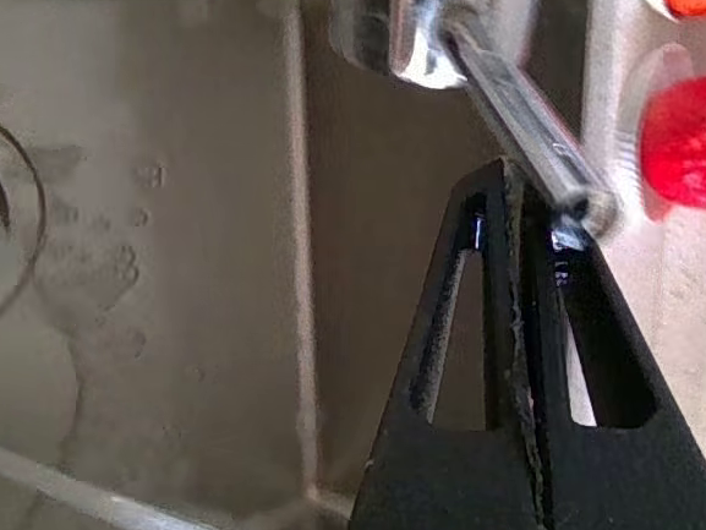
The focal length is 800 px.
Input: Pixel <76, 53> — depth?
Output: Approx. 15.5 inches
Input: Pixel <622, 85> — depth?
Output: Approx. 16.6 inches
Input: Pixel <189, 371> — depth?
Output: Approx. 19.1 inches
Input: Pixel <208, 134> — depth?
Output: Approx. 18.3 inches
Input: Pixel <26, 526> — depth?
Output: Approx. 16.3 inches
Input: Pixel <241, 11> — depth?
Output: Approx. 18.6 inches
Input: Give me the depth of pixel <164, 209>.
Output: Approx. 17.7 inches
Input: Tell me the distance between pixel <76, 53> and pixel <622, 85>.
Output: Approx. 11.1 inches
